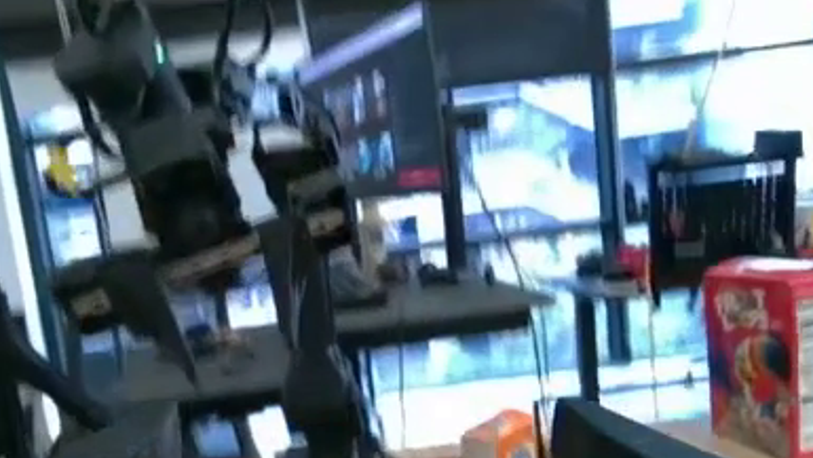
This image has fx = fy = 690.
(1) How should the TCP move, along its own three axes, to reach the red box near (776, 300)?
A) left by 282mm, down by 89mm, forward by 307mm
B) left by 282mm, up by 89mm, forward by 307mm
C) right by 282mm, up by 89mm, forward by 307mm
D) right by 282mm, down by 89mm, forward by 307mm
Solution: D
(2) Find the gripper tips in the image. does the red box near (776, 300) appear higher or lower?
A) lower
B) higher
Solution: B
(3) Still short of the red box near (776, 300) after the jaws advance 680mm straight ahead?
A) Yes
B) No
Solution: B
